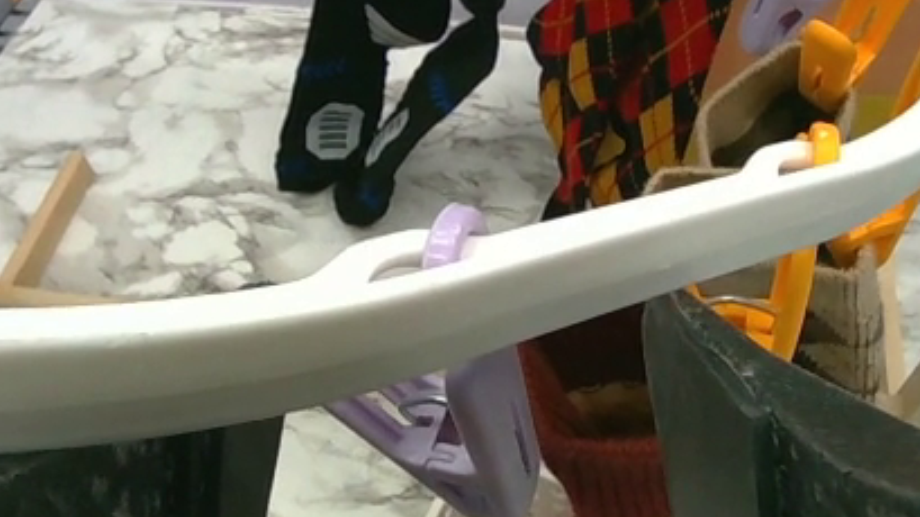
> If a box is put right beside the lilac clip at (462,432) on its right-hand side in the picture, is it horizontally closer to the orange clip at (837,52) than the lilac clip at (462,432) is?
Yes.
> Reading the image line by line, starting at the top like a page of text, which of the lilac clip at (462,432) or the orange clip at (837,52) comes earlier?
The orange clip.
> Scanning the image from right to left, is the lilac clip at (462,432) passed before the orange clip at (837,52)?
No.
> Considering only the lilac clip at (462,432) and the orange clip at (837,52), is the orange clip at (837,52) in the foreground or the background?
The background.
